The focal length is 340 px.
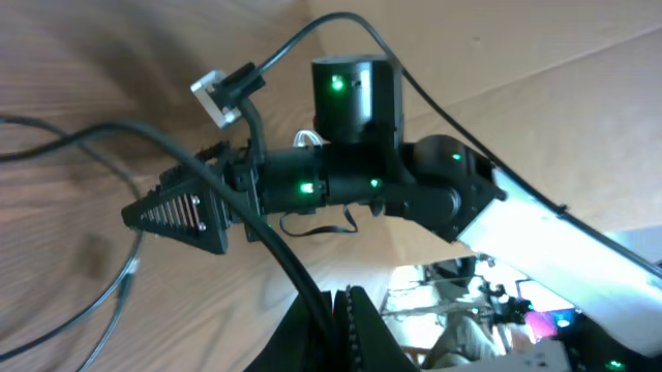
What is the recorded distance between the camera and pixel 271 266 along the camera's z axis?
506mm

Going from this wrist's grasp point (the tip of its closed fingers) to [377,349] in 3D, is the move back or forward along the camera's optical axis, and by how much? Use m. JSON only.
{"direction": "back", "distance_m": 0.034}

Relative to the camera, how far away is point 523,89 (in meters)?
0.809

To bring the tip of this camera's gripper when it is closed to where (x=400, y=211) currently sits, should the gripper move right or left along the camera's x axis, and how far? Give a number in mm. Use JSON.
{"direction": "right", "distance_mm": 52}

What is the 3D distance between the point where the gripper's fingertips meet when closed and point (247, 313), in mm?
385

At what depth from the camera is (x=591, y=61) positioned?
753 mm

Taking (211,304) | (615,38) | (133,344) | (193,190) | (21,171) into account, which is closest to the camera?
(193,190)

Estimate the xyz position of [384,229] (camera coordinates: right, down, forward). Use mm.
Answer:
(144, 124, 961)

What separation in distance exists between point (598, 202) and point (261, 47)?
0.869 m

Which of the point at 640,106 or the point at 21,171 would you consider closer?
the point at 21,171

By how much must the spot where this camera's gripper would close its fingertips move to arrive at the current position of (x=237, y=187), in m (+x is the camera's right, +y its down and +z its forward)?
(-0.070, -0.033, 0.151)

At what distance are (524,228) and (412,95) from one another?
2.220 ft

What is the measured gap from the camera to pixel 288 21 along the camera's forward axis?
77.3cm

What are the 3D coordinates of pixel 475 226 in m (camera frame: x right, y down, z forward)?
(0.112, 0.032, 0.265)

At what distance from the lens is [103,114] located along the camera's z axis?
1.117ft

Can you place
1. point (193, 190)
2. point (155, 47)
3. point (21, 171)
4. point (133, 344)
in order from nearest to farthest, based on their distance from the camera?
point (193, 190) < point (21, 171) < point (133, 344) < point (155, 47)

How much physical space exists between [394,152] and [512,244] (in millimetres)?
118

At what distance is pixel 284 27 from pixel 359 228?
0.497 m

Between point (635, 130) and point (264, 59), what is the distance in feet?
2.747

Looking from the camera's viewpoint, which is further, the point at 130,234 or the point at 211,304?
the point at 211,304

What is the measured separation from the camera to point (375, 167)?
0.267 metres

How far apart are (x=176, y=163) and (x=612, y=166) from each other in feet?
3.079

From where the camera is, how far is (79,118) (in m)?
0.318

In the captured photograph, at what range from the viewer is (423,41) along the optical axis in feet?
2.774

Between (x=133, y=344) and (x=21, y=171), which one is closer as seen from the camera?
(x=21, y=171)

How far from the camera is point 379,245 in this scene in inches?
35.36

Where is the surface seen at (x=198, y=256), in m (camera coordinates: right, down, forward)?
(-0.161, 0.083, 0.396)
